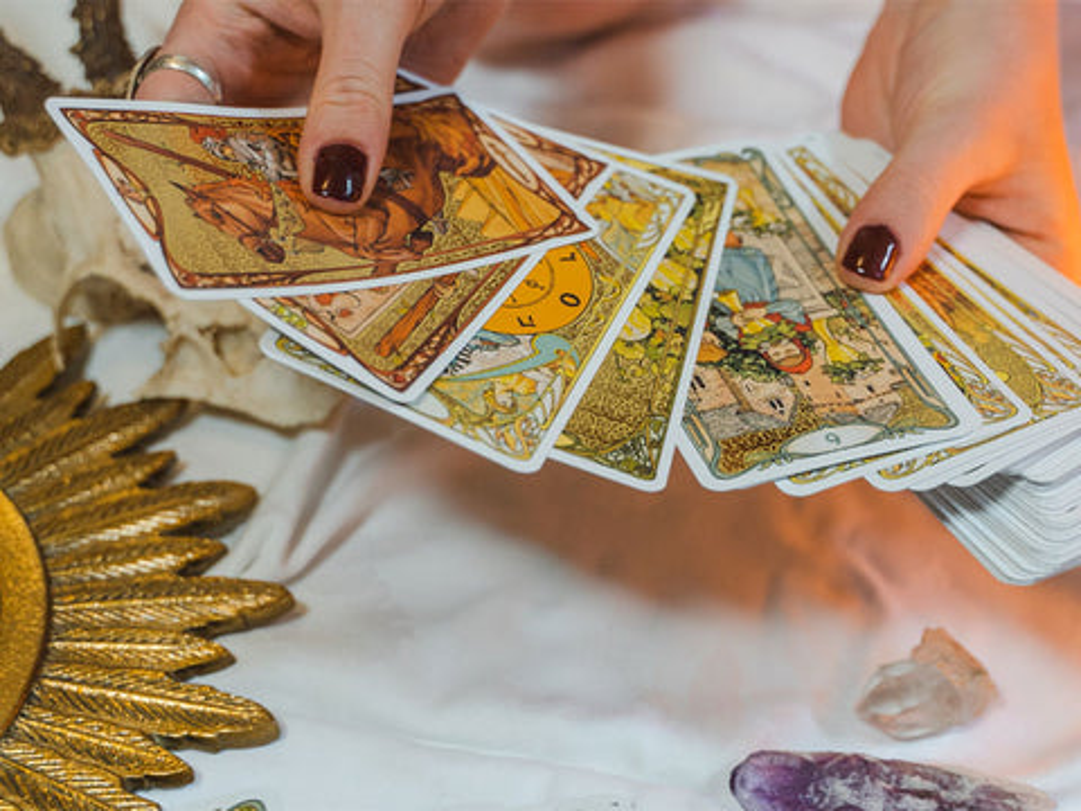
The camera sees the clear quartz crystal at (x=926, y=690) at a depth of 44 centimeters.
The silver ring at (x=172, y=64) appears at a camera distance of 43 centimeters.
In this image, the depth of the tarot card at (x=293, y=244) is roughly 40 centimeters.
The surface at (x=124, y=694) lies at roughly 40 centimeters from the camera.
Of the surface at (x=753, y=586) and the surface at (x=935, y=417), the shallower in depth is the surface at (x=935, y=417).
Measured point to point, the tarot card at (x=293, y=244) and the silver ring at (x=172, y=64) are 7 centimeters apart.
The picture puts the surface at (x=692, y=210) at a depth of 46 centimeters.
